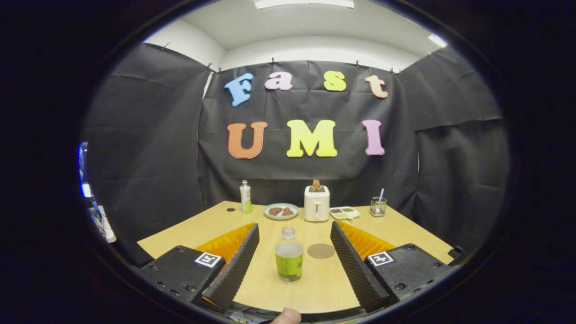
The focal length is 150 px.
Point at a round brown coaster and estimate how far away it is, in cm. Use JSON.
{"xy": [321, 251], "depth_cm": 40.3}
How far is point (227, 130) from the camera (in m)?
0.999
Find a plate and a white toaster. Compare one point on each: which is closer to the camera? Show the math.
Plate: at (282, 206), depth ≈ 85.2 cm
White toaster: at (317, 199), depth ≈ 66.7 cm
Depths: 66.7 < 85.2
Closer: white toaster
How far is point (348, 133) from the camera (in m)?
0.949
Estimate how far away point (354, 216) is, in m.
0.672
